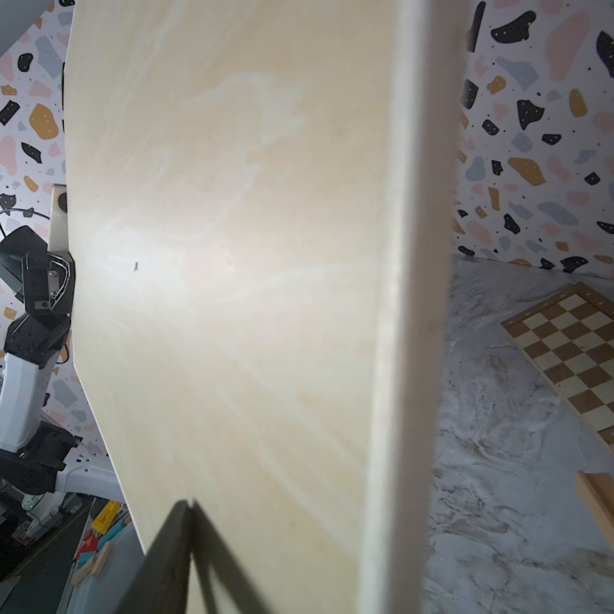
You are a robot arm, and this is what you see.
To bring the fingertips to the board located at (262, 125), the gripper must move 0.0 inches to the left, 3.5 inches up and 0.1 inches back.
